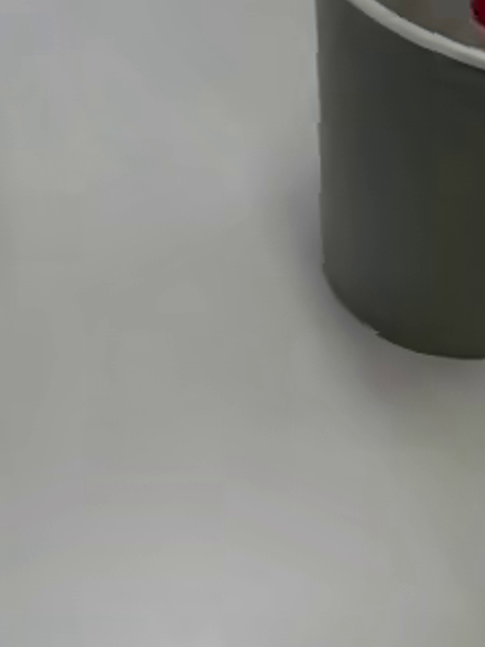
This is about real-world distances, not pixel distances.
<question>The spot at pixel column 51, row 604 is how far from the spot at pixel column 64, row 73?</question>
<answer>39.9 cm</answer>
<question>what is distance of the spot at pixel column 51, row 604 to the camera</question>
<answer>41.6 cm</answer>
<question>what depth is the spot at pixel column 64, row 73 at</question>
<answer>64.3 cm</answer>
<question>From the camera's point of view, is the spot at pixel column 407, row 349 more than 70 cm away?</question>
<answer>no</answer>
